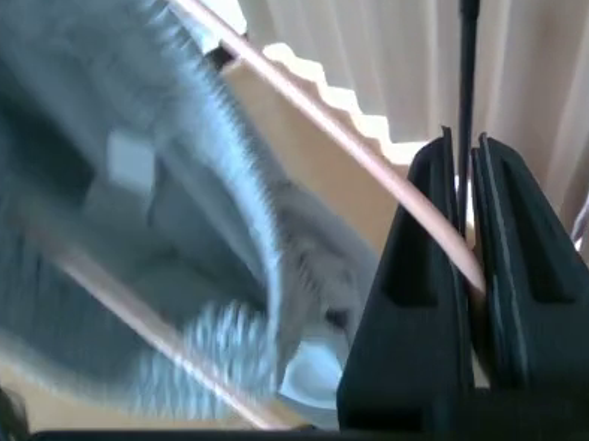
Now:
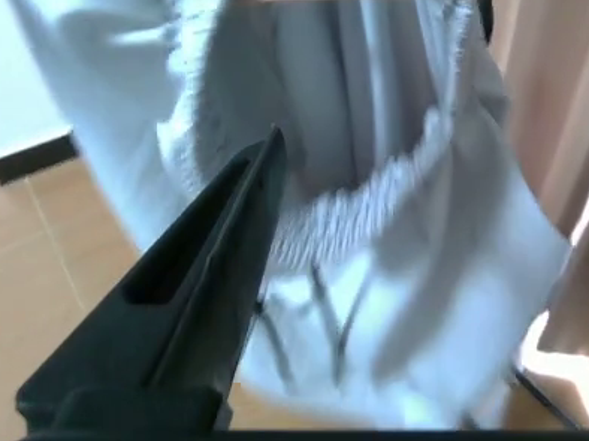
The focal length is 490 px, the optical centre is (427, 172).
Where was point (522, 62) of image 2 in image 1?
out of view
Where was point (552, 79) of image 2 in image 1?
[560, 10]
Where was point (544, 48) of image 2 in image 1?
out of view
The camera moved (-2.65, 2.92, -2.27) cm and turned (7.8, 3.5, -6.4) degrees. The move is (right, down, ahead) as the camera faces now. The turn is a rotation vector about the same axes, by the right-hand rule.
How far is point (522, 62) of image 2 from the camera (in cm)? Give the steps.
In image 1: out of view, so can't triangulate
Depth by eye: about 79.4 cm
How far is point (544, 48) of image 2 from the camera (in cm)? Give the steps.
In image 1: out of view, so can't triangulate
Depth by eye: about 73.8 cm
